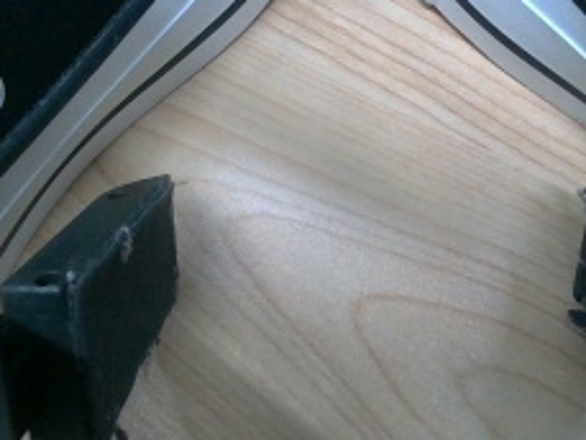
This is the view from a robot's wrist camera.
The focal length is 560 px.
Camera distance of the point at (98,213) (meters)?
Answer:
0.080 m.
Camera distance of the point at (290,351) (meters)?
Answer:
0.100 m.
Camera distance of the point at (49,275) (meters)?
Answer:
0.064 m.
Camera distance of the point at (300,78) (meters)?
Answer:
0.126 m.
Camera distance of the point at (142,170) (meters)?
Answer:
0.118 m.
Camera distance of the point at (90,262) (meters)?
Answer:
0.066 m.
